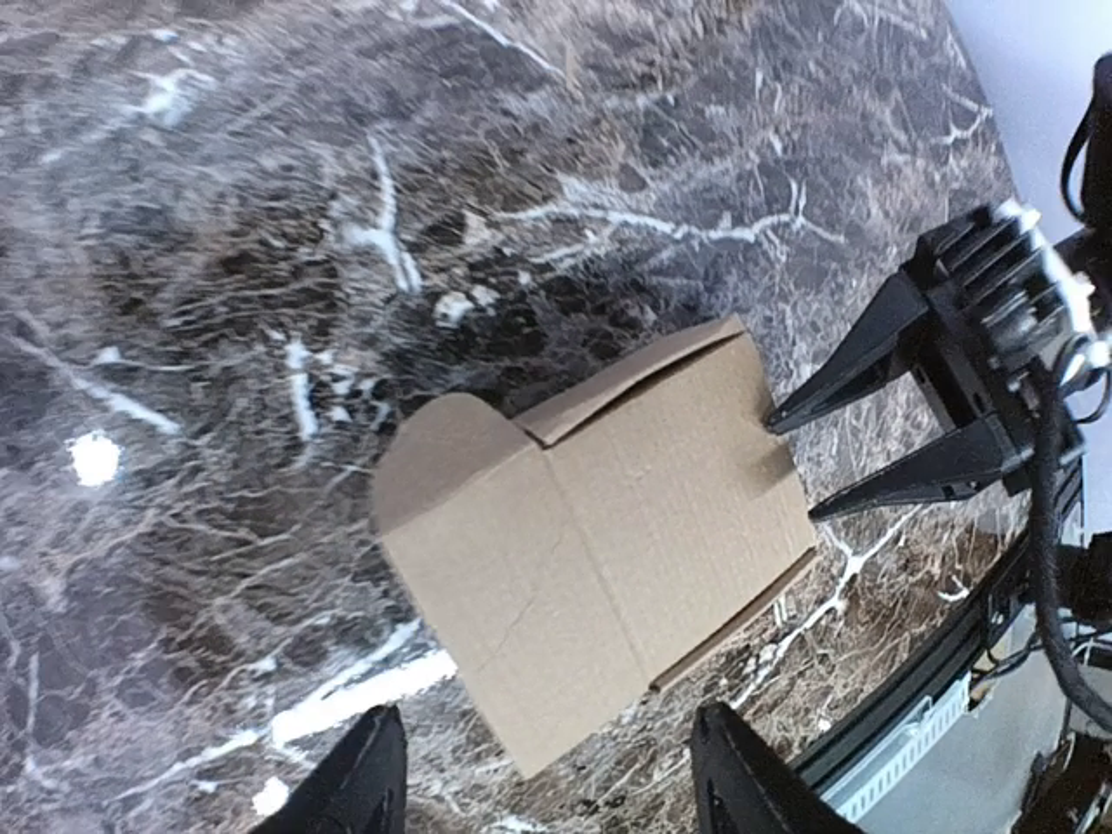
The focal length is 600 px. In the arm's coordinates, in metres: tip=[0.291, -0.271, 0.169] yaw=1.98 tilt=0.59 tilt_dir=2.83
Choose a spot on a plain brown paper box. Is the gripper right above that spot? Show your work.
Plain brown paper box: pixel (581, 542)
Where the gripper would land: (439, 606)
Gap right in the picture ≈ 0.049 m
Gap up in the picture ≈ 0.015 m
Picture right, in the arm's axes = (cos(yaw), sin(yaw)) = (cos(1.98), sin(1.98)) = (-0.398, 0.917)
Picture up, in the arm's axes = (-sin(yaw), cos(yaw)) = (-0.917, -0.398)
Move = gap right × picture right + gap up × picture up = 0.049 × (-0.398, 0.917) + 0.015 × (-0.917, -0.398) = (-0.033, 0.039) m
Target = tip + move = (0.291, -0.271) + (-0.033, 0.039) = (0.258, -0.232) m
Length of the move = √((-0.033)² + 0.039²) = 0.051 m
Lined up (within 0.02 m)? 0.051 ≥ 0.02, so no
